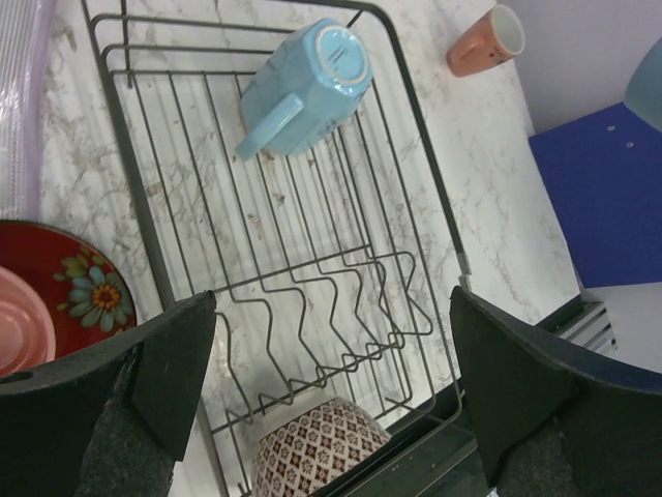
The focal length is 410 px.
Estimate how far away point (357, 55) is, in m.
0.309
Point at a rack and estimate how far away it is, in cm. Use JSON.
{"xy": [311, 245], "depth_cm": 40.7}
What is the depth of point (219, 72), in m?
0.389
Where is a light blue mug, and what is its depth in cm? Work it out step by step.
Pixel: (311, 85)
Edges: (239, 156), (358, 37)
Apparent size = √((358 - 239)² + (156 - 37)²) = 168 px
Actual size ≈ 13.3 cm
Depth = focal length · actual size / apparent size = 410 · 13.3 / 168 = 32.5 cm
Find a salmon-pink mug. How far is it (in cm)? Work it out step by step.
Pixel: (494, 38)
Edges: (472, 26), (498, 65)
Apparent size = √((498 - 472)² + (65 - 26)²) = 47 px
Actual size ≈ 6.1 cm
Depth = focal length · actual size / apparent size = 410 · 6.1 / 47 = 53.2 cm
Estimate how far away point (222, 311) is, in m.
0.362
